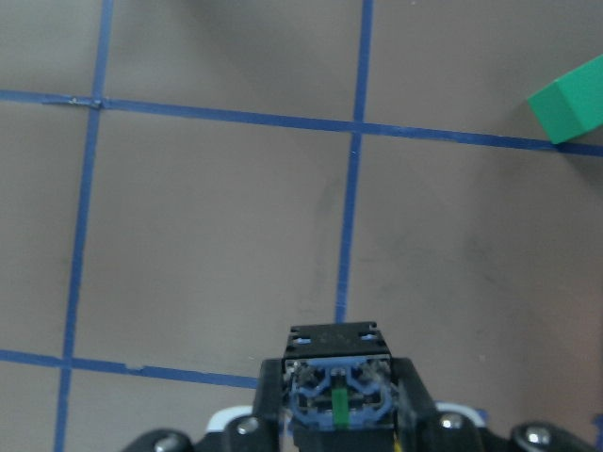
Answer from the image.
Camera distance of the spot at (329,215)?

Approx. 15.5 inches

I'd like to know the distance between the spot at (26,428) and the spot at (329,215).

Approx. 13.2 inches

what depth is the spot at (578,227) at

Approx. 15.2 inches

